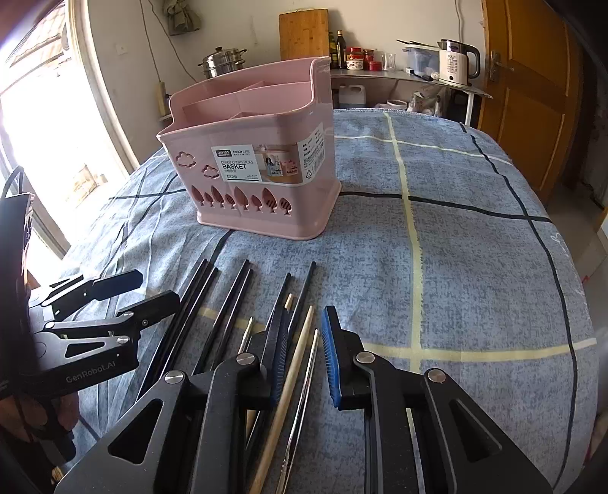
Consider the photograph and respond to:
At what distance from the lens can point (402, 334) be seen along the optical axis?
13.4 centimetres

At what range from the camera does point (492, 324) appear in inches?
4.71

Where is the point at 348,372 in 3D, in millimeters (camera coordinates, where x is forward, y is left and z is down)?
(74, -16, 41)

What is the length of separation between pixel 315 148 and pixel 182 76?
1.702 meters

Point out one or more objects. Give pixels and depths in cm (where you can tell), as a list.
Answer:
- cutting board (304, 34)
- kettle (456, 64)
- tablecloth (456, 266): 15.6 cm
- wooden door (532, 76)
- pink divided chopstick basket (258, 167): 16.1 cm

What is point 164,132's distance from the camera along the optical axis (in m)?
0.173

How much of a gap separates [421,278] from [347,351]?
102 mm

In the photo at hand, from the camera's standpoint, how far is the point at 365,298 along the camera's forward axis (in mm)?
154

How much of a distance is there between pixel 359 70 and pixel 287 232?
51.56 inches

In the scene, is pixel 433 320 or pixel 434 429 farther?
pixel 433 320

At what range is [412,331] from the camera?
0.438 ft

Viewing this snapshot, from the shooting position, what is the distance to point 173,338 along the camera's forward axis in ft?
0.501

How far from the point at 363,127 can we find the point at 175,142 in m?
0.313

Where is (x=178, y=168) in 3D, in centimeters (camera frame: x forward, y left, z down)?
(19.0, 11.8, -8.3)

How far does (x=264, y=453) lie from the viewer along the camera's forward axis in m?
0.097

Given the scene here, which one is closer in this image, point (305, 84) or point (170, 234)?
point (305, 84)

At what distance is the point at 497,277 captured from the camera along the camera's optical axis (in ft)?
0.463
